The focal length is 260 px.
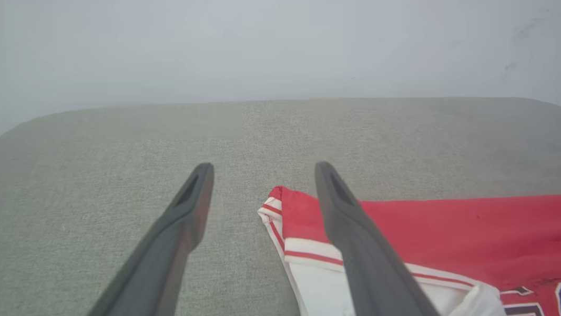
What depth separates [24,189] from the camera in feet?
0.860

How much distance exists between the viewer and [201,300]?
0.623 ft

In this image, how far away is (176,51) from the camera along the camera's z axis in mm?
525

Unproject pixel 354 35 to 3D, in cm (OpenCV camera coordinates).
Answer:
(16.4, -27.2, 56.4)

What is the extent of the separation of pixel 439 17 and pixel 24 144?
809 millimetres

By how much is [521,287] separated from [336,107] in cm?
32.2

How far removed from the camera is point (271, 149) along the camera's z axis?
0.328 m

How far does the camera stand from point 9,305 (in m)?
0.176

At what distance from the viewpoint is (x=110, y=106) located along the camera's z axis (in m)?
0.572

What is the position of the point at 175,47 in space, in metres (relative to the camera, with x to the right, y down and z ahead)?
(-0.217, -0.229, 0.519)

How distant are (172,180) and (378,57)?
21.50 inches

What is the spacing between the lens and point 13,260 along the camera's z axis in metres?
0.202

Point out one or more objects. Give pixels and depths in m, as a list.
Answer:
- garment (465, 228): 0.245 m

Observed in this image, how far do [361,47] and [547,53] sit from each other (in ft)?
1.821

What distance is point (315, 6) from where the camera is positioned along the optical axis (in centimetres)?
51.6

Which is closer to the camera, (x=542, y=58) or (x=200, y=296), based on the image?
(x=200, y=296)

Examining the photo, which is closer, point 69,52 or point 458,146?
point 458,146

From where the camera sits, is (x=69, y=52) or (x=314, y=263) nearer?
(x=314, y=263)
